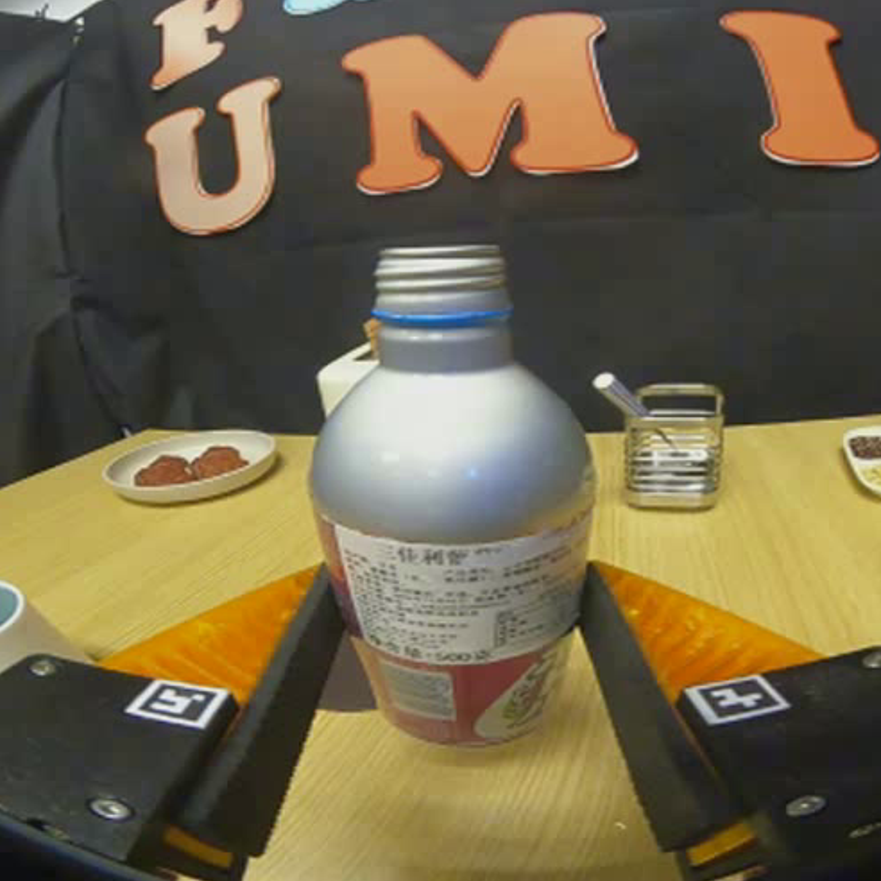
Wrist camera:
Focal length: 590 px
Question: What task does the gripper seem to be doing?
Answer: It seems to be grasping the silver bottle to pick it up or move it.

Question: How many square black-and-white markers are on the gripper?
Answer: There are two square black-and-white markers on the gripper.

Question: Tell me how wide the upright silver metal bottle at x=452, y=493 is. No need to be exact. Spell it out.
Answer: six centimetres

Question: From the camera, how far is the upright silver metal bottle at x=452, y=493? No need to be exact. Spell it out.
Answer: eleven centimetres

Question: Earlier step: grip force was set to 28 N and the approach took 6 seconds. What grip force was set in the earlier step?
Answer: The grip force was set to 28 N.

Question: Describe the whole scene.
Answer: A gripper with black and orange jaws is around a silver, uncapped bottle with a printed label, above a light wooden table. Behind it are a pale dish with reddish-brown food, a wire holder with a stick-like item in it, and a few other items near the edges. A black cloth with large orange and peach letters hangs at the back.

